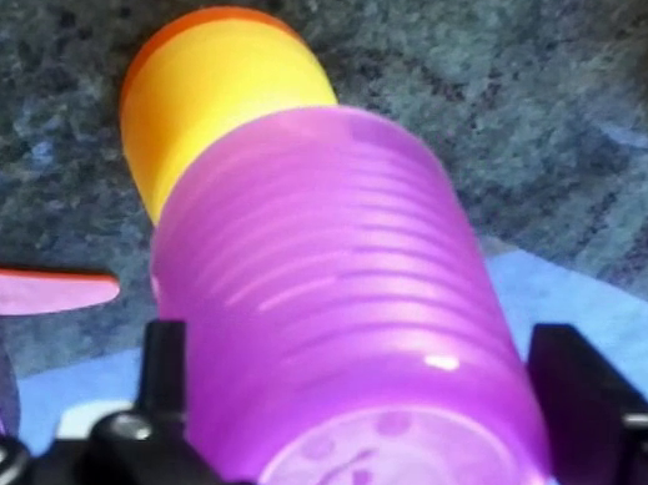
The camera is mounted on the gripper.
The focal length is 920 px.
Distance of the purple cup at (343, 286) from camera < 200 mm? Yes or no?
Yes
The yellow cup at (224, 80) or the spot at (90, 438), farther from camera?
The yellow cup at (224, 80)
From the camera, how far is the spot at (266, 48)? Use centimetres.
29.4 cm
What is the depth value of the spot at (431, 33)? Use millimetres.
346 mm
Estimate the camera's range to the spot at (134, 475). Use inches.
4.2 in
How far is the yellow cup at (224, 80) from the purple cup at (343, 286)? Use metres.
0.129 m
